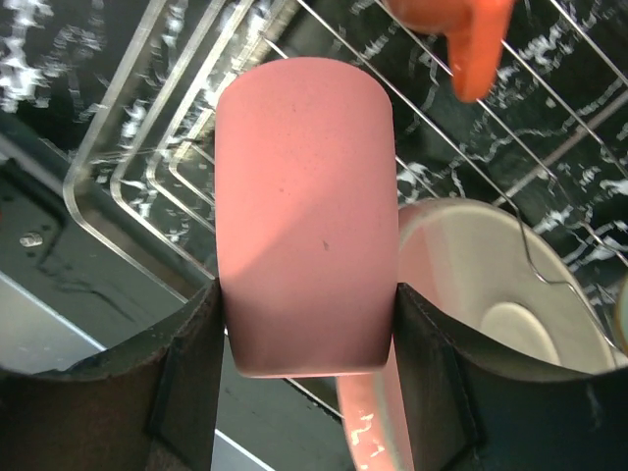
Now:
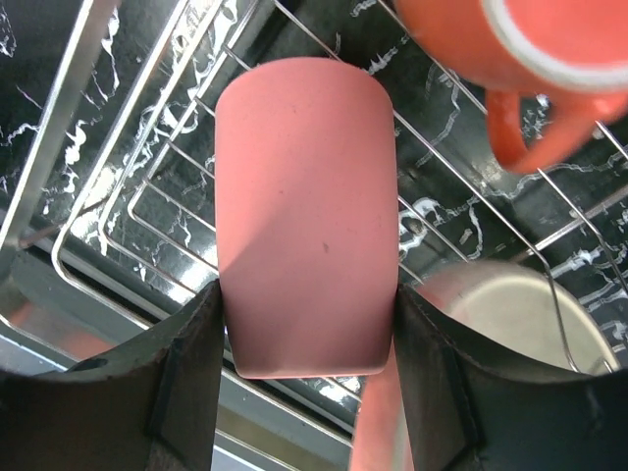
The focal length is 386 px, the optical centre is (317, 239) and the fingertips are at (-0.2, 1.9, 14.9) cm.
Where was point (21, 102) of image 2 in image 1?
[97, 87]
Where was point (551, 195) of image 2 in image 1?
[520, 158]
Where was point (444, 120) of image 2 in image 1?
[425, 93]
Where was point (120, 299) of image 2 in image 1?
[153, 268]
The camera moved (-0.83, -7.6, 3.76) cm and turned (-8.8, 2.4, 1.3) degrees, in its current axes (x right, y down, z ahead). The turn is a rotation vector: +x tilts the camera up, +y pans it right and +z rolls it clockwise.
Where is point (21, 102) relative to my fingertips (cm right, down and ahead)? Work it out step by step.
Same point in image 1: (97, 87)
Lens distortion: small
Without the rotation = (97, 87) rotated by (8.8, -2.4, -1.3) degrees = (52, 14)
Disparity in y = 14 − 102 = -88 px
Pixels from centre = 14 − 239 = -225 px
Depth = (focal length × move down − pixels from centre × move ahead) / disparity = (386 × (-7.6) − (-225) × 3.76) / (-88) = (-2933.6 − (-846)) / (-88) = -2087.6 / (-88) = 23.7 cm
Right of the camera ≈ -18.5 cm
Down from the camera ≈ -8.5 cm
From the fingertips = (right, down, depth) − fingertips = (-18.5, -8.5, 23.7) − (-0.2, 1.9, 14.9) = (-18.3, -10.4, 8.8) cm
Between the fingers? no
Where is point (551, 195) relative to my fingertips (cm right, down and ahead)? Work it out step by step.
Same point in image 1: (520, 158)
Lens distortion: small
Without the rotation = (520, 158) rotated by (8.8, -2.4, -1.3) degrees = (506, 91)
Disparity in y = 91 − 195 = -104 px
Pixels from centre = 91 − 239 = -148 px
Depth = (focal length × move down − pixels from centre × move ahead) / disparity = (386 × (-7.6) − (-148) × 3.76) / (-104) = (-2933.6 − (-556.48)) / (-104) = -2377.12 / (-104) = 22.9 cm
Right of the camera ≈ 14.1 cm
Down from the camera ≈ -2.6 cm
From the fingertips = (right, down, depth) − fingertips = (14.1, -2.6, 22.9) − (-0.2, 1.9, 14.9) = (14.3, -4.5, 8.0) cm
Between the fingers? no
